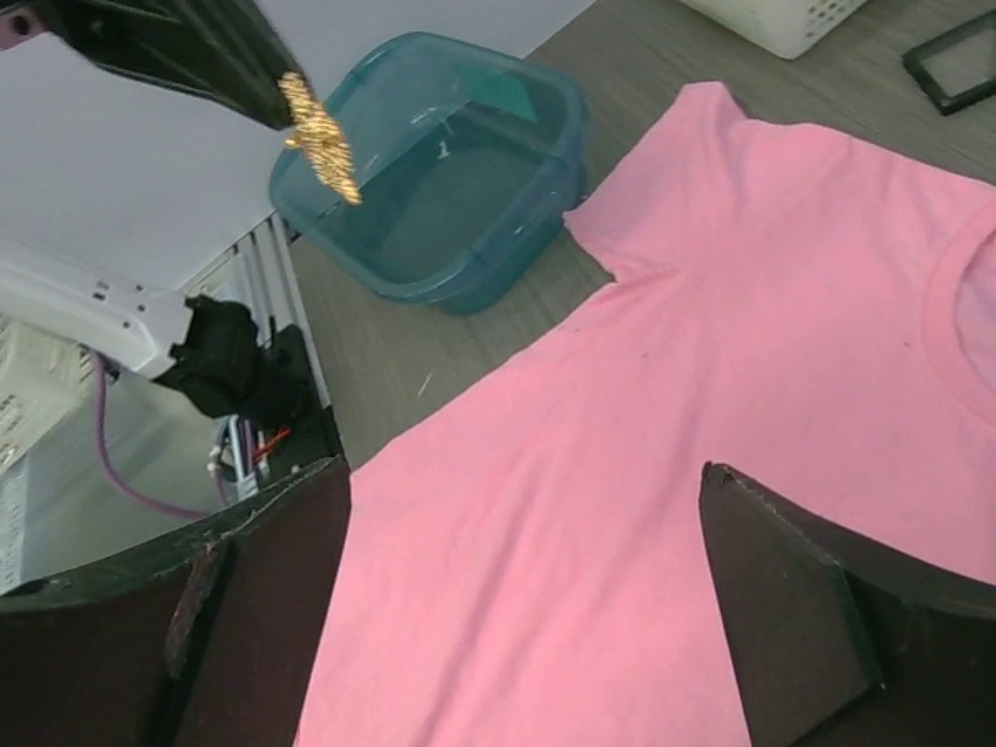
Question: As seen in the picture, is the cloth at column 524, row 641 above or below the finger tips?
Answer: Below

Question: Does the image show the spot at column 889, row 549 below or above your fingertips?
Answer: Below

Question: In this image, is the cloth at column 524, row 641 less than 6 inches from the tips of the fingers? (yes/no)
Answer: No

